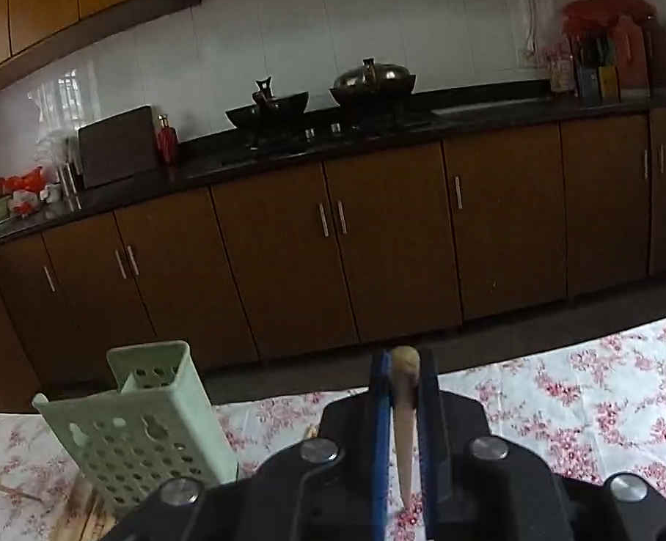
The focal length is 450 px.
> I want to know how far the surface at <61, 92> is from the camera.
Around 179 cm.
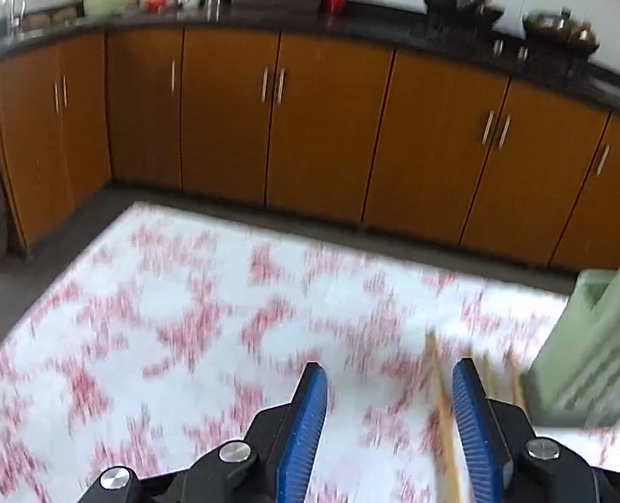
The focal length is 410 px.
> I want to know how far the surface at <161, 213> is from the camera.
Around 43 cm.
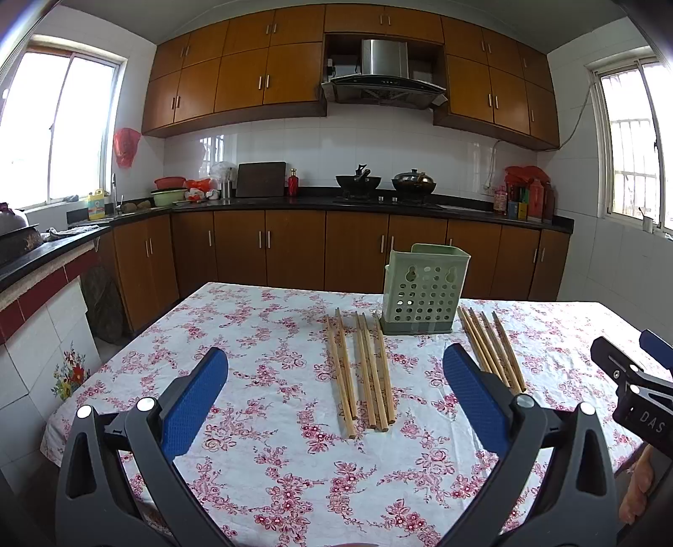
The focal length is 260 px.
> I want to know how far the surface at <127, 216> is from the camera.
Around 113 cm.
